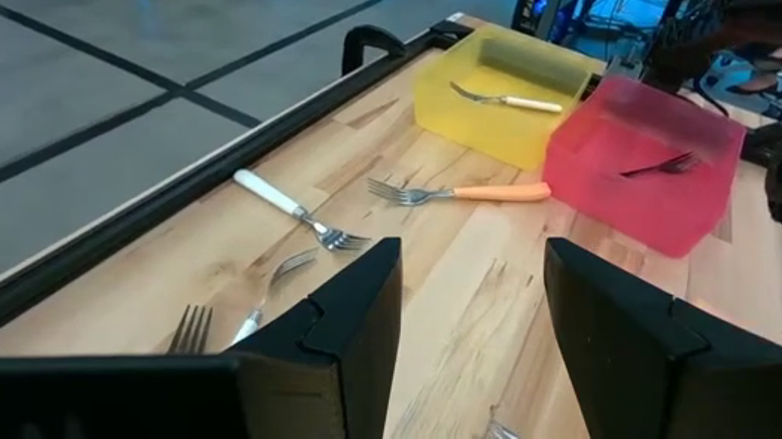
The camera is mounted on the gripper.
<question>How far does the arm still need to advance before the fingertips are even with the orange-handled fork @ (519, 192)? In inches, please. Just the number.</question>
<answer>15.3</answer>
<question>State the lateral offset of the dark fork @ (191, 334) with respect to the gripper tips. In inches, please. Just the number. Use signs: + is right.</question>
<answer>-7.3</answer>
<question>How far does the arm still need to advance before the fingertips are even with the dark fork @ (191, 334)? In inches, please. Just the number.</question>
<answer>7.6</answer>
<question>does the tool need to go right to center on the orange-handled fork @ (519, 192)
Return a boolean.</question>
<answer>true</answer>
